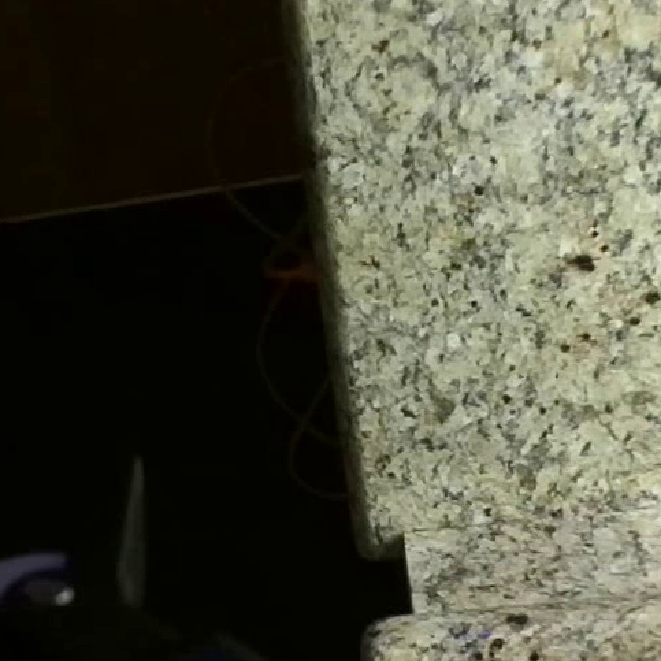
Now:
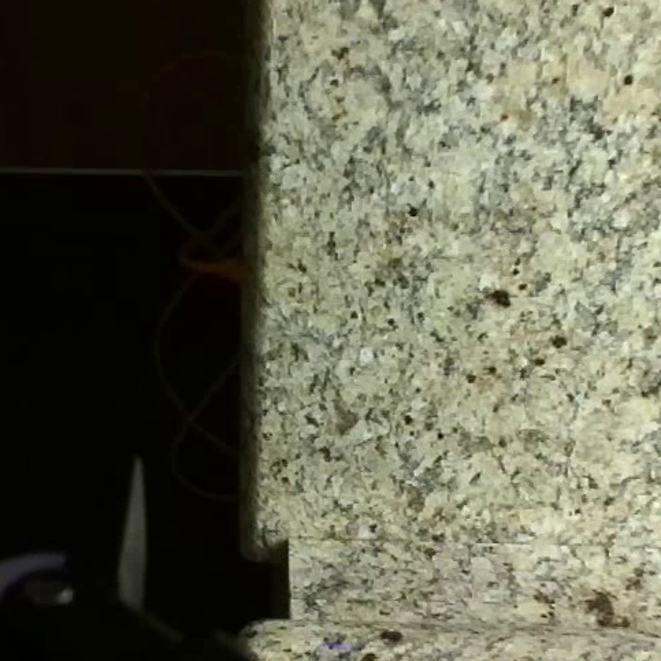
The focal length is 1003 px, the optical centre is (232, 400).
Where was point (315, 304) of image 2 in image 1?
[394, 297]
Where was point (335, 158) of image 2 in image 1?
[392, 150]
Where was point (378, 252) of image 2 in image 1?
[449, 236]
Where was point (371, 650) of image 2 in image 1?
[498, 636]
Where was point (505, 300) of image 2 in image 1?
[588, 264]
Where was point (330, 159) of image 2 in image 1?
[387, 152]
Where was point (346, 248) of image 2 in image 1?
[417, 237]
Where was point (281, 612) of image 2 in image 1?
[405, 608]
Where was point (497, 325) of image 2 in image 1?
[584, 290]
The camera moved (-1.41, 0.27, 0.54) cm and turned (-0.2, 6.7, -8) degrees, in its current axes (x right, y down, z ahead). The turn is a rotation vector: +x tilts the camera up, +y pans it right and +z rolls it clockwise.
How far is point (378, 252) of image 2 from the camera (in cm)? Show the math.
Match in image 1: (449, 236)
Lens distortion: small
Corrected for the turn = (449, 236) rotated by (0.2, -6.7, 8) degrees = (350, 259)
Parallax in x = 350 - 378 = -28 px
Pixels from centre = 350 - 232 = 118 px
Depth = (focal length × move right - pixels from centre × move ahead) / parallax = (1003 × (-1.41) - 118 × 0.54) / (-28) = (-1414.23 - 63.72) / (-28) = -1477.95 / (-28) = 52.8 cm
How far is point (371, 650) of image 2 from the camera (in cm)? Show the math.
Match in image 1: (498, 636)
Lens distortion: small
Corrected for the turn = (498, 636) rotated by (0.2, -6.7, 8) degrees = (342, 653)
Parallax in x = 342 - 371 = -29 px
Pixels from centre = 342 - 232 = 110 px
Depth = (focal length × move right - pixels from centre × move ahead) / parallax = (1003 × (-1.41) - 110 × 0.54) / (-29) = (-1414.23 - 59.4) / (-29) = -1473.63 / (-29) = 50.8 cm
